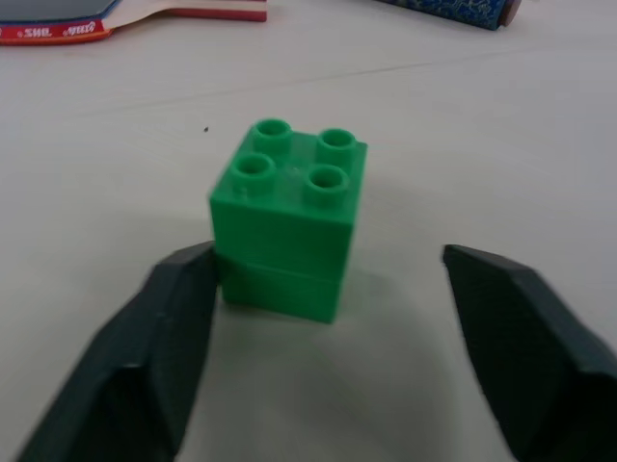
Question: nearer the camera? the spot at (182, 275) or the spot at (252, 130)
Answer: the spot at (182, 275)

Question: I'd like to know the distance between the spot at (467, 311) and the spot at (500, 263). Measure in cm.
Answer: around 1.5 cm

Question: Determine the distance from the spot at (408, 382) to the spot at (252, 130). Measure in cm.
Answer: around 7.3 cm

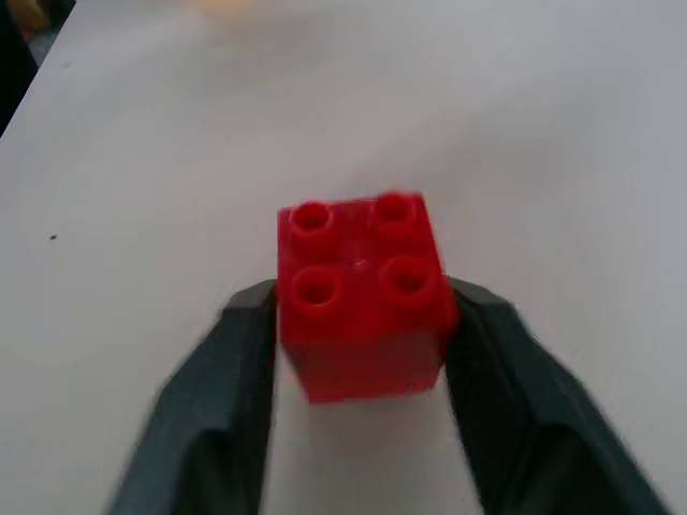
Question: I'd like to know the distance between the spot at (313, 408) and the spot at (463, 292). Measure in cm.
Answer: around 4.1 cm

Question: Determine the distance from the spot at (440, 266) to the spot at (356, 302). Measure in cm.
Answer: around 1.7 cm

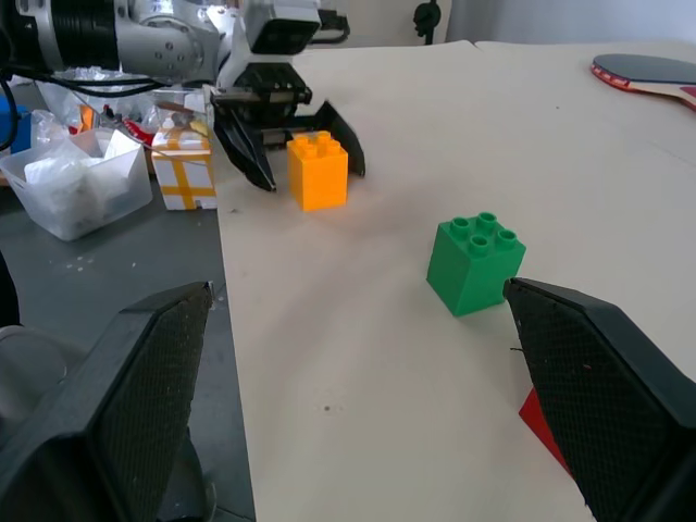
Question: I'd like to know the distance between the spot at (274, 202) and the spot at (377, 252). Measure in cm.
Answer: around 8.7 cm

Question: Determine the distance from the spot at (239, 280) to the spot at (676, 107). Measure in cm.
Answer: around 53.9 cm

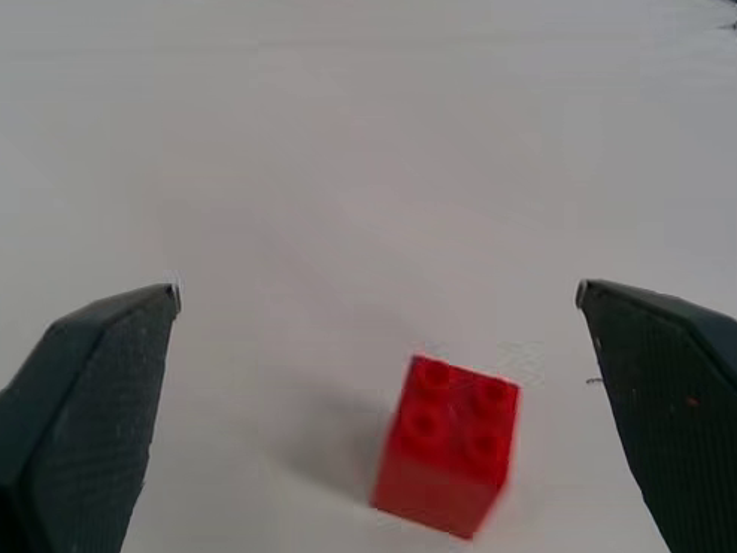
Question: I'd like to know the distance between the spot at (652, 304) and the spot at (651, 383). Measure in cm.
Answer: around 1.1 cm

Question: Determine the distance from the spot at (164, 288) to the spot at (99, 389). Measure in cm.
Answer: around 3.5 cm

